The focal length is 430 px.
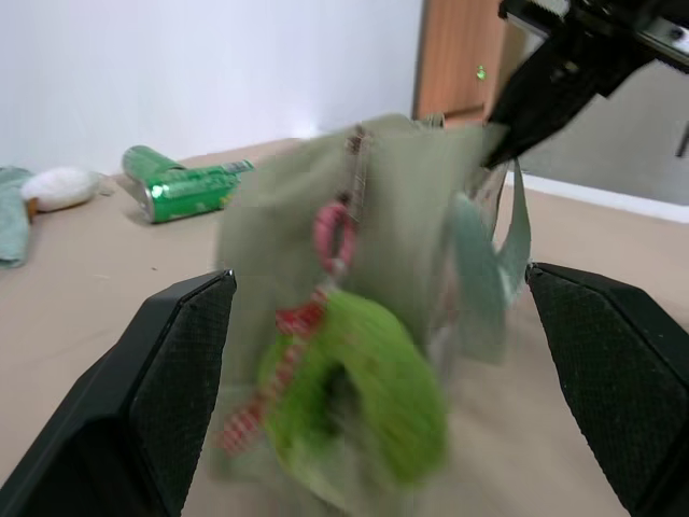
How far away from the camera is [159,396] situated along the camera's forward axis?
0.063 m

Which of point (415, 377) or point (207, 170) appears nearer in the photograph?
point (415, 377)

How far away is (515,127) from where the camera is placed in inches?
9.24

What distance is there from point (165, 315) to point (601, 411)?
78 millimetres

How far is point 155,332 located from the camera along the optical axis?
68 mm

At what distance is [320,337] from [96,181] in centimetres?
56.3

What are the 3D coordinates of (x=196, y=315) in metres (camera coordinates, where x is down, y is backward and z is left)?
(0.011, -0.079, 0.028)

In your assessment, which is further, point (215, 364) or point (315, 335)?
point (315, 335)

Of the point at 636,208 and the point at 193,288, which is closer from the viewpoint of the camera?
the point at 193,288

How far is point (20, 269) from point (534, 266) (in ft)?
1.508

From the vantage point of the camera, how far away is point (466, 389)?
0.267 metres

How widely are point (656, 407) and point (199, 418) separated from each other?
0.073 metres

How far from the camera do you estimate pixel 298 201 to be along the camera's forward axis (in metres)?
0.153

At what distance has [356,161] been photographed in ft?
0.496

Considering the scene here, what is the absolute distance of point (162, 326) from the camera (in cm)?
6.9

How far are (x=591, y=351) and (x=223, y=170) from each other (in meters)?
0.522

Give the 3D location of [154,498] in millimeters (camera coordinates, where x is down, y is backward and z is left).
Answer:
(36, -63, 28)

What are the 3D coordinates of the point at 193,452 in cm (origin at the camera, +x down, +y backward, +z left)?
(3.4, -7.3, 2.6)

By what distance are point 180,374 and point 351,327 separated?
0.202ft

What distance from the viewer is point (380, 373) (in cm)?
11.8

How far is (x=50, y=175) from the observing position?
0.527 m

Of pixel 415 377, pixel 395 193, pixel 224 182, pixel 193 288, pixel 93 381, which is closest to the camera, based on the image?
pixel 93 381

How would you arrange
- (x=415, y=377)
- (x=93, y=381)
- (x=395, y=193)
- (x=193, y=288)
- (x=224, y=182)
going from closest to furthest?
(x=93, y=381) < (x=193, y=288) < (x=415, y=377) < (x=395, y=193) < (x=224, y=182)
